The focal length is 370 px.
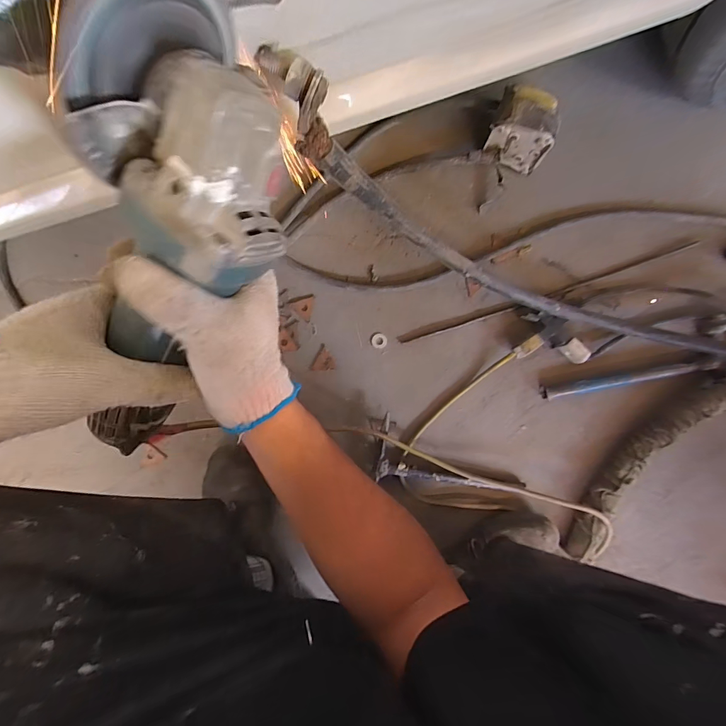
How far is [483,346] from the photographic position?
1.909 feet

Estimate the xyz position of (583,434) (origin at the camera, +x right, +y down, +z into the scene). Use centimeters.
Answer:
(36.9, 12.0, 61.8)

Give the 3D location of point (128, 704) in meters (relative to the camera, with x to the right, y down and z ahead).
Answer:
(-0.147, 0.215, 0.232)

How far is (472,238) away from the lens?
58.0 centimetres

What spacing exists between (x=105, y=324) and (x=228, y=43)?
0.16m

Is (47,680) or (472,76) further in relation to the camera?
(472,76)

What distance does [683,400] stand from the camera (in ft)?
2.11

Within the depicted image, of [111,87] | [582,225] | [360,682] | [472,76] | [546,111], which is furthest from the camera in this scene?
[582,225]

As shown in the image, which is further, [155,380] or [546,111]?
[546,111]

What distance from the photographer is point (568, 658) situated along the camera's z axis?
236mm

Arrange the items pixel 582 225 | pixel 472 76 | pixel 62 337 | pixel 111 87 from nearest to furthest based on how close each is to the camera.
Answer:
pixel 111 87, pixel 62 337, pixel 472 76, pixel 582 225

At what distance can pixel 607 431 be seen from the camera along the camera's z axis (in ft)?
2.00

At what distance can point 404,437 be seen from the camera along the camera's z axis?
0.59m

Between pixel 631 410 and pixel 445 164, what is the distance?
19.60 inches

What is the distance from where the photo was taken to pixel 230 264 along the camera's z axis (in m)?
0.17

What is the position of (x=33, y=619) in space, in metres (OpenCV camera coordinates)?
(-0.174, 0.135, 0.195)

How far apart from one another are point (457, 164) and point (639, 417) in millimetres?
504

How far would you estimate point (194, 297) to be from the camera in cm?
18.1

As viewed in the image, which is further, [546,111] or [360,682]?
[546,111]

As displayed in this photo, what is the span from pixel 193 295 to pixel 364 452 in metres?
0.45

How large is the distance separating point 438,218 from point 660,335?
0.39 m

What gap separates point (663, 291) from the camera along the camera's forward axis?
0.59 m

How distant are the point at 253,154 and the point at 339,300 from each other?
402 mm
